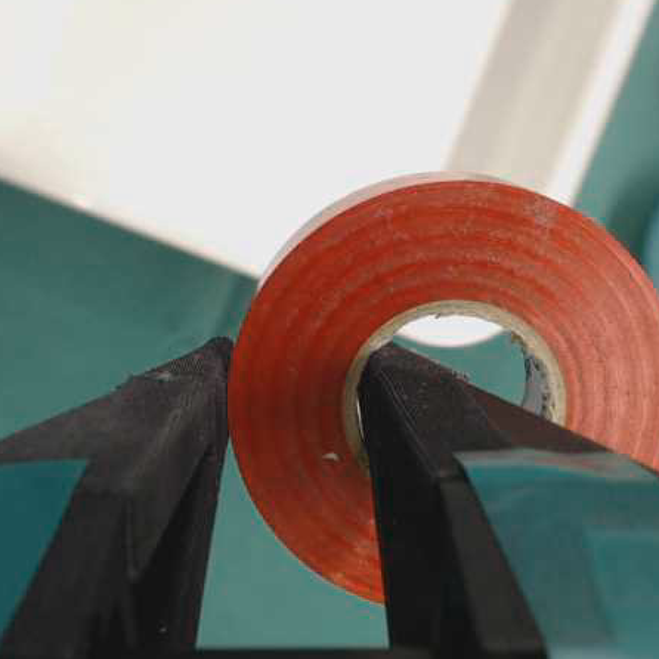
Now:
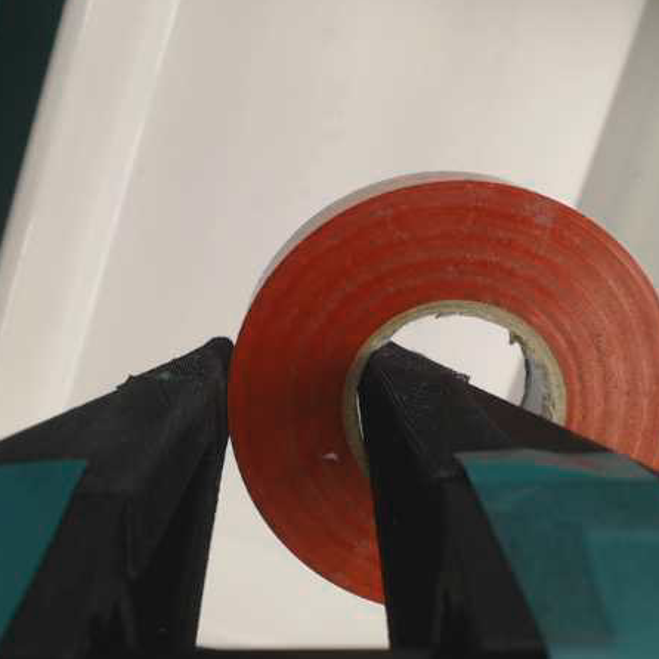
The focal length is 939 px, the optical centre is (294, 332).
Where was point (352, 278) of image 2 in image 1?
moved
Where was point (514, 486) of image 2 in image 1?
on the gripper
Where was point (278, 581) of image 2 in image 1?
[253, 230]
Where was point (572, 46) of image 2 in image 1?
out of view
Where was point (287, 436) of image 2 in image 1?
moved
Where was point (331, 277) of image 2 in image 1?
moved
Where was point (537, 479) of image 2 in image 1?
on the gripper
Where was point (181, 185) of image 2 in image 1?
out of view
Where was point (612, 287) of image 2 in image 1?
moved
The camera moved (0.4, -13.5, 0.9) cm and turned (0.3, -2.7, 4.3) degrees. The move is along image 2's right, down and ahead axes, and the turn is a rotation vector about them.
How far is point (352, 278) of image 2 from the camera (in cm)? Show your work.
In image 1: it moved, so can't triangulate
Depth ~ 14.2 cm
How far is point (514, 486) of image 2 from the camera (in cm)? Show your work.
In image 1: it moves with the camera, so can't triangulate
Depth ~ 8.9 cm
